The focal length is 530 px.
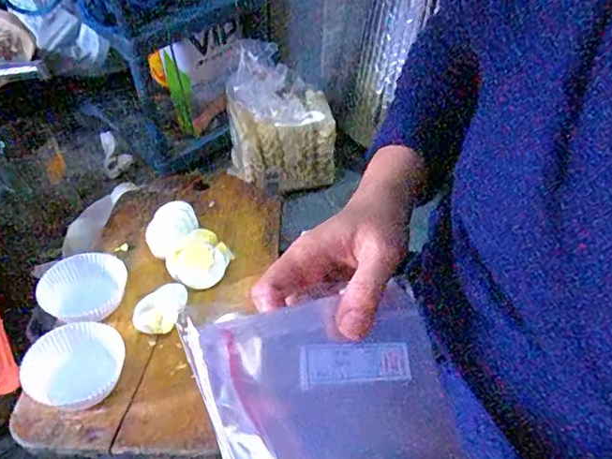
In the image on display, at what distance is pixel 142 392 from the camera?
0.378 m

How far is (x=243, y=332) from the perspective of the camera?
270mm

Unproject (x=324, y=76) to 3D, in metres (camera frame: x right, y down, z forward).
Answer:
(0.026, -0.214, 0.745)

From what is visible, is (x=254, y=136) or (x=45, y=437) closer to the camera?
(x=45, y=437)

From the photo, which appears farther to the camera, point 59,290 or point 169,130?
point 169,130

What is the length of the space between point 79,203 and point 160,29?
0.827ft

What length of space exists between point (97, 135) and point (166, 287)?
363mm

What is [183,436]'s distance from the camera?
35.4 centimetres

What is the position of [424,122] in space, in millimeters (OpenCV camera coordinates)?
(129, -118, 593)

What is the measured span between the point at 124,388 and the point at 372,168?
9.42 inches

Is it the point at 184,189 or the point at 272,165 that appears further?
the point at 272,165

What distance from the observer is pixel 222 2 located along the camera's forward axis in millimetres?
659

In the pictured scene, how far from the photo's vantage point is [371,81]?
688mm

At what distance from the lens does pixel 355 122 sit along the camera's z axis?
2.319 ft

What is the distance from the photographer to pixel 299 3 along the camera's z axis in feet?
2.331

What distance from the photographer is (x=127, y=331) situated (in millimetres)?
427

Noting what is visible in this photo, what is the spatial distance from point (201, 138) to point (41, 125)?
207 millimetres

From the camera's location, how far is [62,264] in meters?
0.443

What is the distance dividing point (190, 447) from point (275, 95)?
1.396 feet

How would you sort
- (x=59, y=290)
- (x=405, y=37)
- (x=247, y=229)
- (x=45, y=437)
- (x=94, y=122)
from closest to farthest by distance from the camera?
(x=45, y=437), (x=59, y=290), (x=247, y=229), (x=405, y=37), (x=94, y=122)

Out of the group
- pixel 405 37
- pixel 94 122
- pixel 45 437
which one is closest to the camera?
pixel 45 437

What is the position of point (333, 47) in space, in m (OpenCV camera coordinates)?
(0.037, -0.252, 0.737)

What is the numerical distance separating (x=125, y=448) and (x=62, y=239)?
0.387 m
